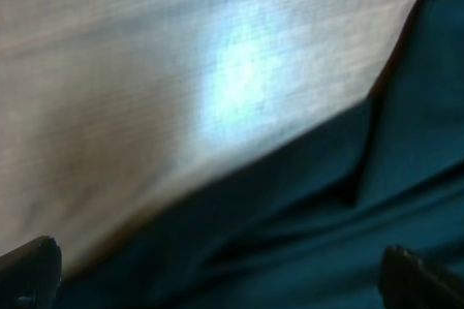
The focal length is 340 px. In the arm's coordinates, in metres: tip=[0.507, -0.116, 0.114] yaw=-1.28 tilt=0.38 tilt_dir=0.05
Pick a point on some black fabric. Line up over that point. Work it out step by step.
Black fabric: at (420, 174)
Spot straight below the gripper: (202, 174)
Error right in the picture ≈ 0.126 m
Error up in the picture ≈ 0.005 m
Picture right, in the arm's axes = (cos(yaw), sin(yaw)) = (cos(-1.28), sin(-1.28)) = (0.287, -0.958)
Picture up, in the arm's axes = (-sin(yaw), cos(yaw)) = (0.958, 0.287)
Move = error right × picture right + error up × picture up = 0.126 × (0.287, -0.958) + 0.005 × (0.958, 0.287) = (0.041, -0.119) m
New position = tip + move = (0.507, -0.116) + (0.041, -0.119) = (0.548, -0.235) m
Length of the move = √(0.041² + (-0.119)²) = 0.126 m
Lined up to begin with (within 0.02 m)? 0.126 ≥ 0.02, so no
